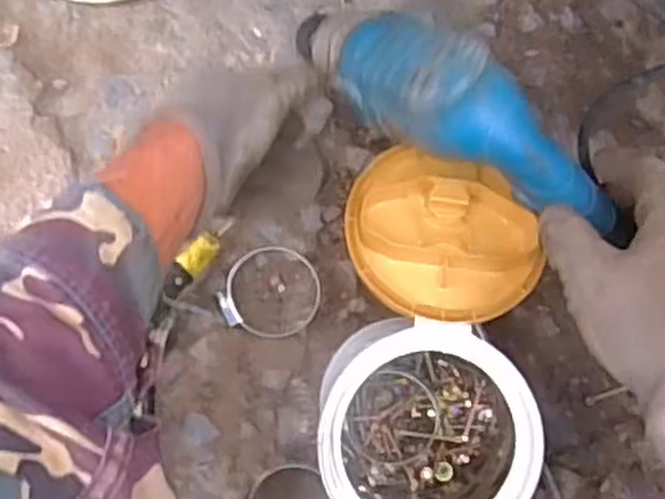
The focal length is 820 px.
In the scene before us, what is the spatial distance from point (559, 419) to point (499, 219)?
0.213 m

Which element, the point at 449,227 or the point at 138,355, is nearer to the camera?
the point at 138,355

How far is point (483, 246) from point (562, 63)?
21.9 centimetres

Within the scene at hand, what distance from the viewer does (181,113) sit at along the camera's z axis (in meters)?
0.423

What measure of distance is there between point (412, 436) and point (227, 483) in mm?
143

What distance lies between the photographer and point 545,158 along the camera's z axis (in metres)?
0.438

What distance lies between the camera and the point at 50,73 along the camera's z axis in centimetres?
63.1

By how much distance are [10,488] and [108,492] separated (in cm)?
3.3

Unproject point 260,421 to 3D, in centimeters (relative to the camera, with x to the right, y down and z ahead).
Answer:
(-5.3, 13.0, 63.1)

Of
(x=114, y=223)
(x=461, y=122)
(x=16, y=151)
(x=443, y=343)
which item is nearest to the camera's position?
(x=114, y=223)

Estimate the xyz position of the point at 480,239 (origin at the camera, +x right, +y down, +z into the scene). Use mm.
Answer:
(95, -7, 514)

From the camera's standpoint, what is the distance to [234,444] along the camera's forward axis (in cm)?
63.0

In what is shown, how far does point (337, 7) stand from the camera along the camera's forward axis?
2.080 ft

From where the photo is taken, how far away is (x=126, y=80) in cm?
63.2

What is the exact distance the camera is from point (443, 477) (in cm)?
60.8

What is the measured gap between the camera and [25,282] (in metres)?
0.347

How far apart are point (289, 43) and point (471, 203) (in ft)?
0.686

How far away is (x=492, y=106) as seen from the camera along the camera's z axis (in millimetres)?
429

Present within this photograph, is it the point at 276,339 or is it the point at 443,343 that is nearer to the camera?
the point at 443,343

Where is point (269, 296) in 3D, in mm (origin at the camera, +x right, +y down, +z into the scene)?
(-46, 35, 633)

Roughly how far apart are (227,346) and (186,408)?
2.13 inches

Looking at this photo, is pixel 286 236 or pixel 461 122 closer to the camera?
pixel 461 122

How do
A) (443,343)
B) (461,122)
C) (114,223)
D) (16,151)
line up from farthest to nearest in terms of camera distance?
(16,151) → (443,343) → (461,122) → (114,223)
